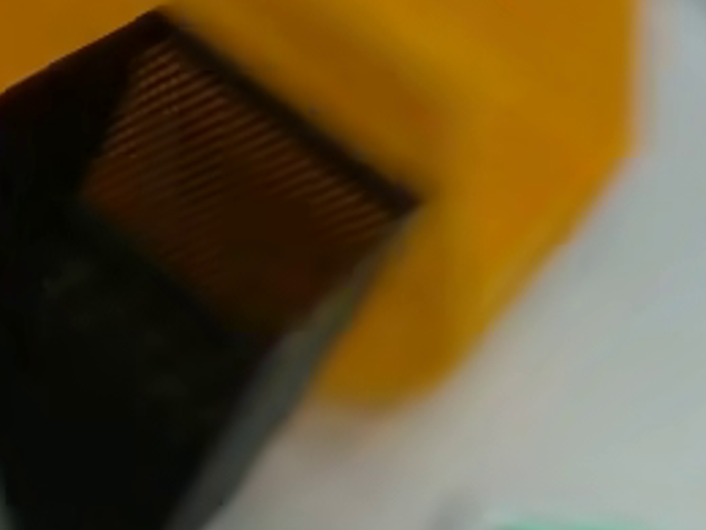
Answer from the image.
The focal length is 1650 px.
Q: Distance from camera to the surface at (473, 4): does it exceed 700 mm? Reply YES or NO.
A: NO.
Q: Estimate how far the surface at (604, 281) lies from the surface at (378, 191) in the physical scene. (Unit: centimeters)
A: 20.2
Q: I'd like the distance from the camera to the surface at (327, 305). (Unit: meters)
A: 0.313
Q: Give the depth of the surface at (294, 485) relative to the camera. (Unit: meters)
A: 0.414
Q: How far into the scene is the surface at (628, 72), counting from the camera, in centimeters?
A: 47.6
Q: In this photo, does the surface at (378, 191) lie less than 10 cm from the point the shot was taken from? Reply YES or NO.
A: NO.
